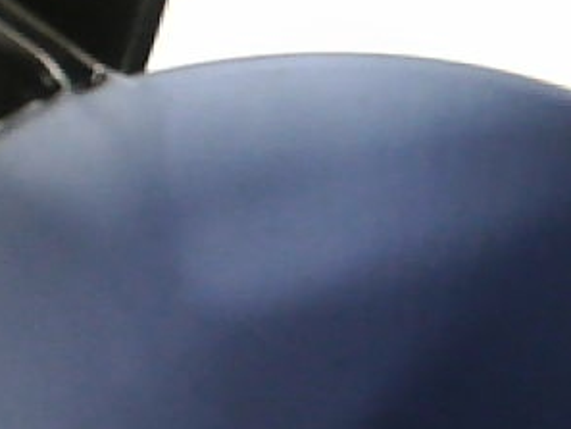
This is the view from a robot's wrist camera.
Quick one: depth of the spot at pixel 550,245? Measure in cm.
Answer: It's 11.6 centimeters away.
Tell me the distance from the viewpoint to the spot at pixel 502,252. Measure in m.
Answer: Approximately 0.121 meters.
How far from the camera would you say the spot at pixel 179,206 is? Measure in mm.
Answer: Maybe 120 millimeters.
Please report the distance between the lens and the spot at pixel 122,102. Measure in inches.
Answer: About 4.5 inches from the camera.
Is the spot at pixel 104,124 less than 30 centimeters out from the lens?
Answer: yes
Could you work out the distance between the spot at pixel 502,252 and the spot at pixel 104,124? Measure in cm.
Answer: Around 5.3 centimeters, point to point.
